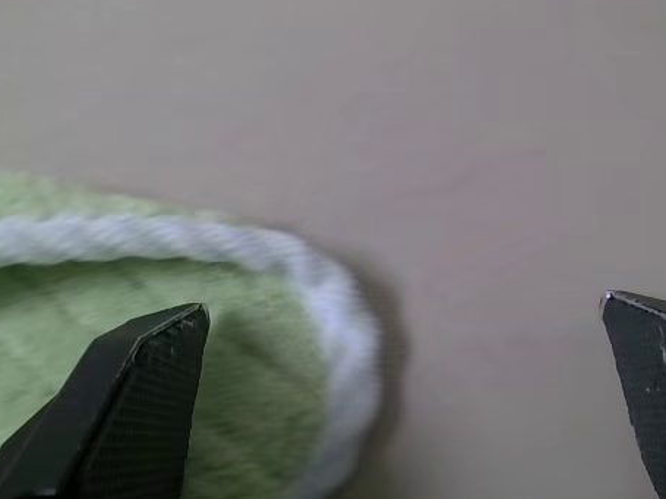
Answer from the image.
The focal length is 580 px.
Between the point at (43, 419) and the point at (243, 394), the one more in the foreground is the point at (43, 419).
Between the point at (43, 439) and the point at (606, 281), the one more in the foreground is the point at (43, 439).
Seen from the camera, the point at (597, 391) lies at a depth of 9.5 centimeters.
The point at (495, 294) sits 10.7 centimeters from the camera.
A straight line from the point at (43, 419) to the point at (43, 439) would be 0.3 centimeters long.
